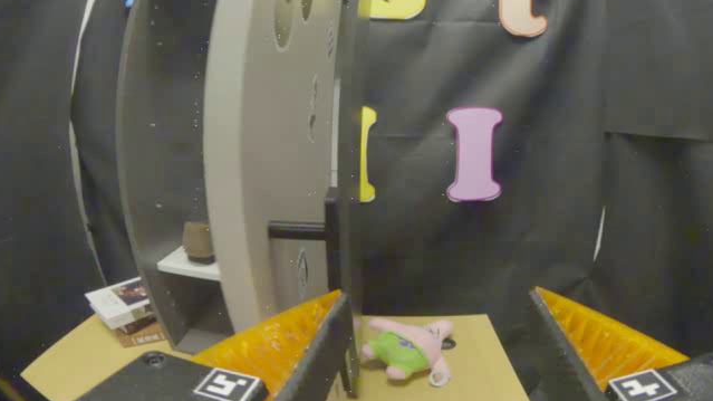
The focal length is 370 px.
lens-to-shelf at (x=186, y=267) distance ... 639 mm
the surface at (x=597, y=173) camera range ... 984 mm
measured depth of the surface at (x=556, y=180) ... 1022 mm
